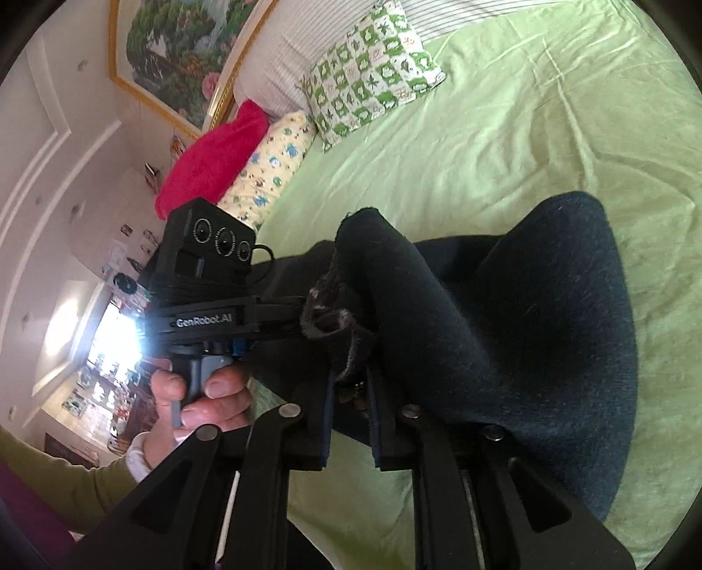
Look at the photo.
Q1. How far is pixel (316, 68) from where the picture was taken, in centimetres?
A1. 45.3

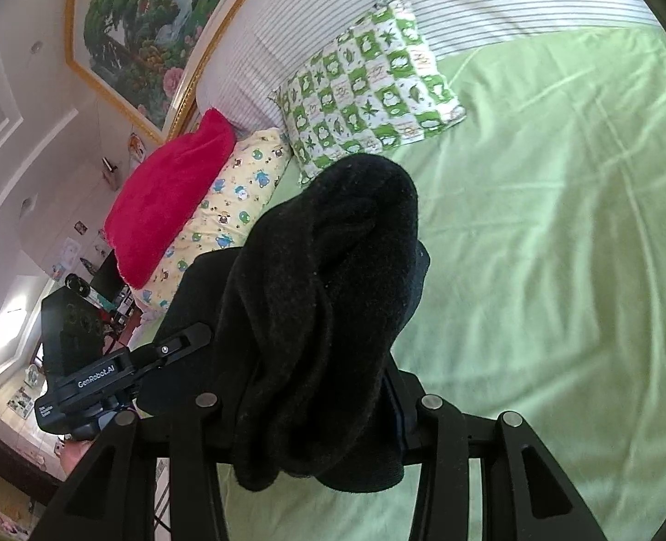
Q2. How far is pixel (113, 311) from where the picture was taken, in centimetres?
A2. 208.3

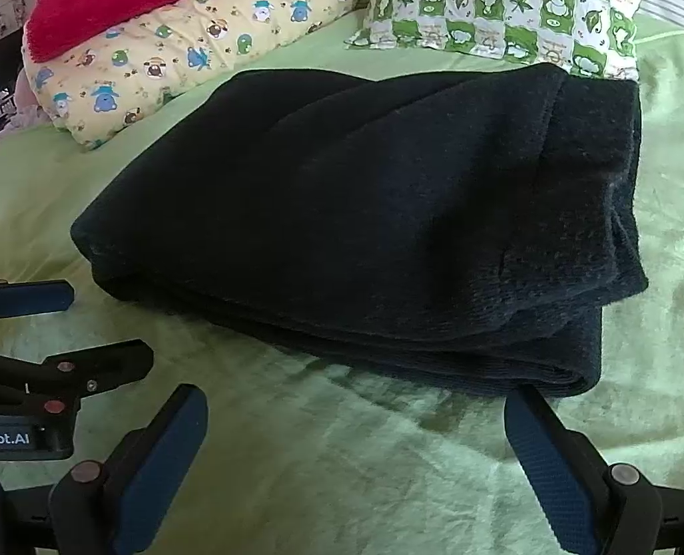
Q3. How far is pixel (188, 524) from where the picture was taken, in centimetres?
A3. 11.8

